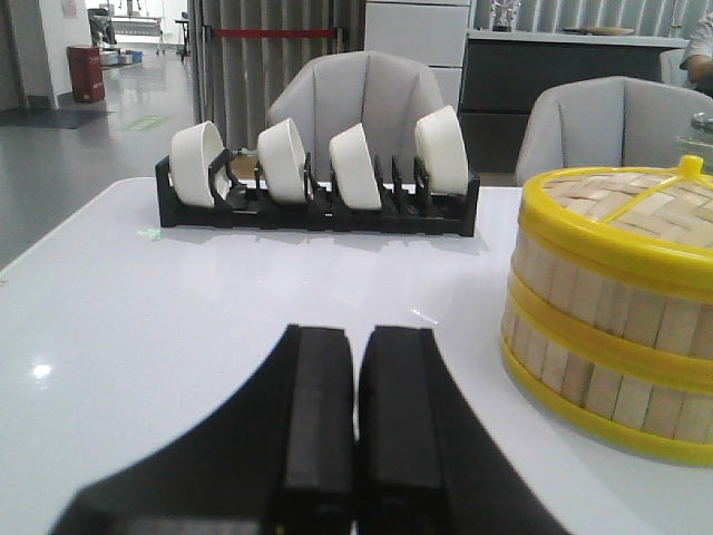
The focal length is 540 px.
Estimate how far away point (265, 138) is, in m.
0.701
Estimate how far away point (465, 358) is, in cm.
45.4
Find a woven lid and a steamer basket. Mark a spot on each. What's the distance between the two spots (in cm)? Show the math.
Woven lid: pixel (635, 223), depth ~ 34.6 cm
Steamer basket: pixel (607, 320), depth ~ 34.7 cm
Difference across the image ~ 6.3 cm
Depth difference = 34.7 - 34.6 = 0.1 cm
Straight-line distance = sqrt(difference across the image**2 + depth difference**2) = sqrt(6.3**2 + 0.1**2) = 6.3 cm
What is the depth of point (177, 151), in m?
0.675
